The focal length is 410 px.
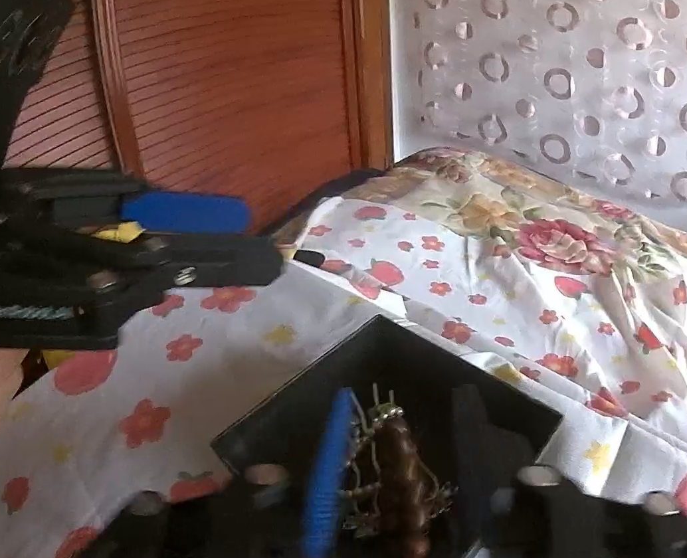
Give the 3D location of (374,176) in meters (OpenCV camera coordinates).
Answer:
(0.092, -0.321, 1.253)

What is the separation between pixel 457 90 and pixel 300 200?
122.6 centimetres

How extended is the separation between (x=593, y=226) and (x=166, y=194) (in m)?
1.081

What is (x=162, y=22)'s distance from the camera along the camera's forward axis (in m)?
0.666

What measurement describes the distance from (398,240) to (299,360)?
2.088 ft

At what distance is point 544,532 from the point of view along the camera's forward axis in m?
0.055

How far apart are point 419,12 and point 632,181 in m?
1.345

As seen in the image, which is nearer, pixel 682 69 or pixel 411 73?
pixel 682 69

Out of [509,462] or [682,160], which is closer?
[509,462]

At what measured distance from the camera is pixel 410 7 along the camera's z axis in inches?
69.50

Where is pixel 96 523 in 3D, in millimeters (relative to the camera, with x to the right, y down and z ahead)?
(-175, 158, 202)

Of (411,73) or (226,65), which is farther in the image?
(411,73)

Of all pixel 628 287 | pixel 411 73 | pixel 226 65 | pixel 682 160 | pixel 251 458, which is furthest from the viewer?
pixel 411 73

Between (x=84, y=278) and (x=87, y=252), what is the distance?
0.018 meters

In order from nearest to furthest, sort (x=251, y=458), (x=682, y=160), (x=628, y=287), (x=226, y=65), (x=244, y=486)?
(x=244, y=486)
(x=251, y=458)
(x=628, y=287)
(x=226, y=65)
(x=682, y=160)

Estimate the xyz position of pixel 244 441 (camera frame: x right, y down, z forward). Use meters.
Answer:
(-0.055, 0.085, 0.201)

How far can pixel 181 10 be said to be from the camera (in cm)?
68.4

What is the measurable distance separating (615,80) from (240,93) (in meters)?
1.520

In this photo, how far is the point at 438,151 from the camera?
51.33 inches

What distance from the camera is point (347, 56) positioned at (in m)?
1.088

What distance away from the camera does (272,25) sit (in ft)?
2.864

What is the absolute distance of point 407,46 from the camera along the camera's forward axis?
191.0 centimetres

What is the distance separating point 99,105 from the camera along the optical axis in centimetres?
67.4
